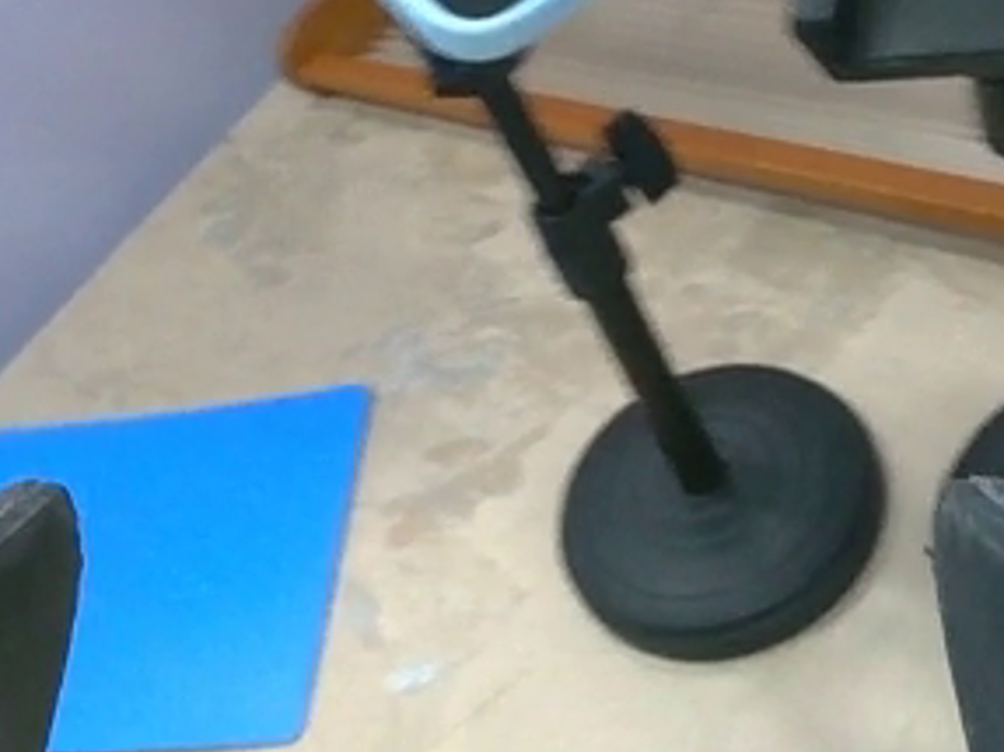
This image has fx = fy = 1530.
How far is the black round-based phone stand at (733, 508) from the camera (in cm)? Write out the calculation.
True size ≈ 10.7 cm
Endpoints: (578, 587), (869, 441)
Size in pixels = √((869 - 578)² + (587 - 441)²) = 326 px
Distance = focal length · true size / size in pixels = 1530 · 10.7 / 326 = 50.2 cm
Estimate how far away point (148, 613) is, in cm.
59.2
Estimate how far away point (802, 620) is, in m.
0.476
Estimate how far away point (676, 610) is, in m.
0.486
